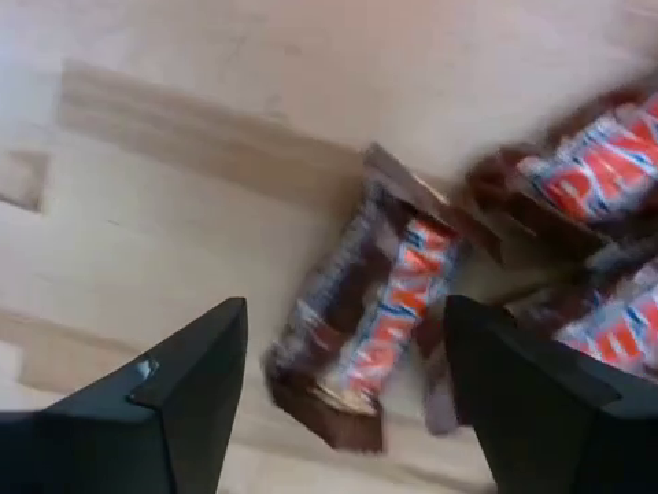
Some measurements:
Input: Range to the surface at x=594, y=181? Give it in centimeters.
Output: 10.0
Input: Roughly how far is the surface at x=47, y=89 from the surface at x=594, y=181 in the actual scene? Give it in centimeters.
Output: 13.7
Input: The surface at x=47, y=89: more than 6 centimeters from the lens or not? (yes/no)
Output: Yes.
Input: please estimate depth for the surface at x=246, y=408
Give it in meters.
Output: 0.139
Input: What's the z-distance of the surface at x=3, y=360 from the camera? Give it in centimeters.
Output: 13.5
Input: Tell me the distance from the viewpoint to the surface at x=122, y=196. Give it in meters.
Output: 0.121
